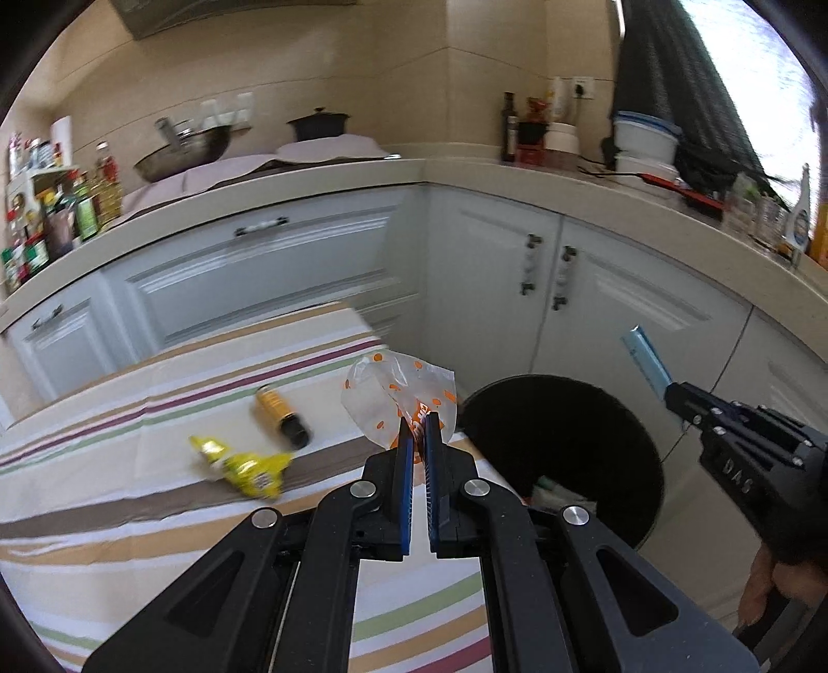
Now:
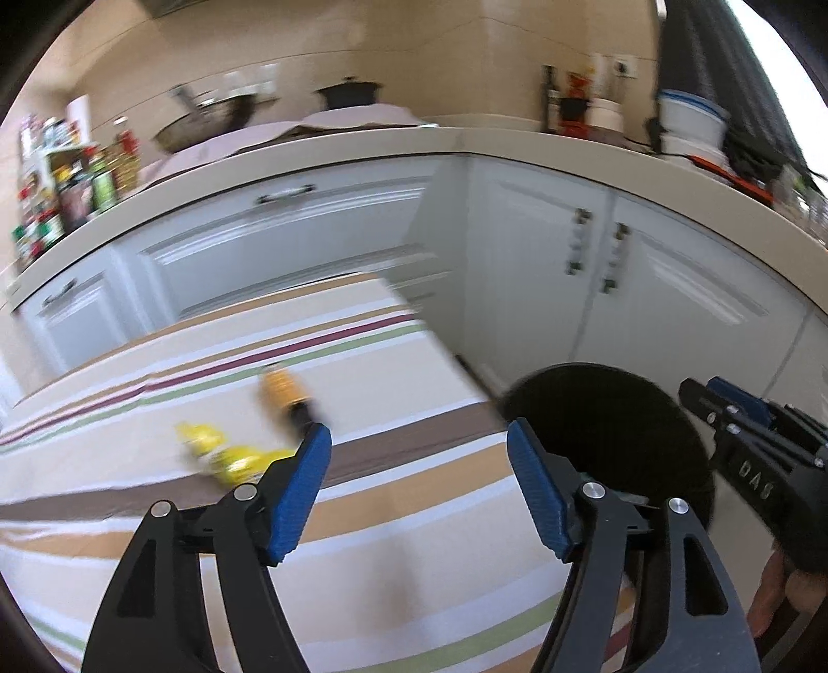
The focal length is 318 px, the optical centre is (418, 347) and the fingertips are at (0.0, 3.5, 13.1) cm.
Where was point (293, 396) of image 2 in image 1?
[284, 411]
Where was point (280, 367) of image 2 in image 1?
[269, 389]
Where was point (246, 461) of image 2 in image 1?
[250, 465]
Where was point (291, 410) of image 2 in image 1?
[282, 423]
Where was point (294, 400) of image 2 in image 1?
[286, 415]
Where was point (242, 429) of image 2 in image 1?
[242, 440]
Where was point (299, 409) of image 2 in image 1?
[292, 421]
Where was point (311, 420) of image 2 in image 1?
[303, 429]
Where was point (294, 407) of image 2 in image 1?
[286, 420]
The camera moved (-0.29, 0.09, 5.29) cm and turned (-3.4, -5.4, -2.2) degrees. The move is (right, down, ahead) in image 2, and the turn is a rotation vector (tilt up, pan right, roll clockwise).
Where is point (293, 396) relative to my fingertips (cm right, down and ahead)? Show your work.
Match in image 1: (284, 411)
Lens distortion: too large to triangulate
Depth ≈ 20.3 cm
Right of the camera ≈ -8.5 cm
Down from the camera ≈ 3.3 cm
From the fingertips = (right, down, depth) - fingertips = (-8.5, 3.3, 20.3) - (0.0, 3.5, 13.1) = (-8.5, -0.2, 7.2) cm
Between the fingers? no
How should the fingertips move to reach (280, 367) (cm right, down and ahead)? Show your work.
Match in image 1: (269, 389)
Lens distortion: too large to triangulate
Depth ≈ 22.6 cm
Right of the camera ≈ -10.6 cm
Down from the camera ≈ 1.6 cm
From the fingertips = (right, down, depth) - fingertips = (-10.6, 1.6, 22.6) - (0.0, 3.5, 13.1) = (-10.6, -1.9, 9.5) cm
Between the fingers? no
